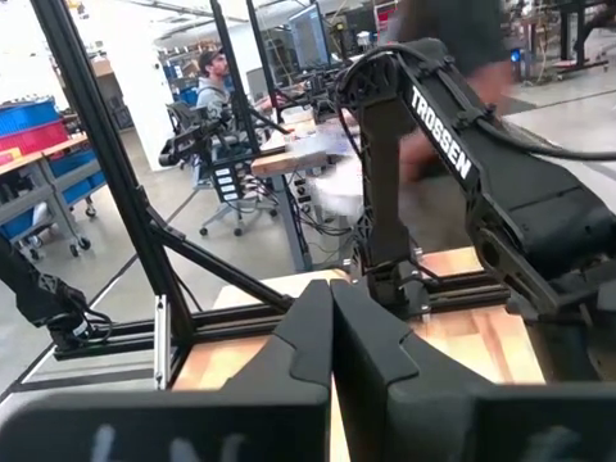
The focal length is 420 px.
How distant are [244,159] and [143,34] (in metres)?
3.894

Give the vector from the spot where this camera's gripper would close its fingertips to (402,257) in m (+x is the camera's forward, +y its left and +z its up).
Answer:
(0.529, -0.137, -0.022)

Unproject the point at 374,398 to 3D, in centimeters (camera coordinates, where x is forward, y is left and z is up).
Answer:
(6.9, -1.1, -2.8)

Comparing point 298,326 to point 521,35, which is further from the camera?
point 521,35

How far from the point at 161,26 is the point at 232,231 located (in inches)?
122.76

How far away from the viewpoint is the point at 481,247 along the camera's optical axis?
294 millimetres

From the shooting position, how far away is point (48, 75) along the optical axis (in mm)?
4553

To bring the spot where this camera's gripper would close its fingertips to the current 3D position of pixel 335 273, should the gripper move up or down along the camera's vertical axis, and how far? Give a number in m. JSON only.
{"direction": "down", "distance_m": 0.068}

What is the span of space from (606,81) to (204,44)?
15.415 feet

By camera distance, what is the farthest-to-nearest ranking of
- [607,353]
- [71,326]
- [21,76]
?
[21,76], [71,326], [607,353]

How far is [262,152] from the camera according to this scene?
1.982 m

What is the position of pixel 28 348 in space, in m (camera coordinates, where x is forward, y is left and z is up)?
(2.430, 1.684, -0.709)

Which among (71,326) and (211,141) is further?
(211,141)

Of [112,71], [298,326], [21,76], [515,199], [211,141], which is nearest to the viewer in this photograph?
[298,326]

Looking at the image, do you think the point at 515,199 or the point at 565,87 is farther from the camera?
the point at 565,87

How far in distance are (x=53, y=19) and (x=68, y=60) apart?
52 mm

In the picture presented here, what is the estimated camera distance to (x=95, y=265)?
342.2cm

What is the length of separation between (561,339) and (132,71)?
5.575m

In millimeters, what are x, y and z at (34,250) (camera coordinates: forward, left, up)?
(3845, 2616, -190)

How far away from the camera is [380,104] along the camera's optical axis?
0.436 m

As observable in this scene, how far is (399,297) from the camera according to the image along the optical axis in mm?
653

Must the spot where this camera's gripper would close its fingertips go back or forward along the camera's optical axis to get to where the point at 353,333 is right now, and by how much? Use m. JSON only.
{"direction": "back", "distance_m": 0.030}

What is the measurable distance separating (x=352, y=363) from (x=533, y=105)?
5346 millimetres

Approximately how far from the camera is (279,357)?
0.065 metres

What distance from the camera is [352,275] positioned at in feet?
2.529

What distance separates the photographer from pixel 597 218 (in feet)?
0.841

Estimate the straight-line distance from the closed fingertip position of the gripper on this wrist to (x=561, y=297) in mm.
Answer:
194
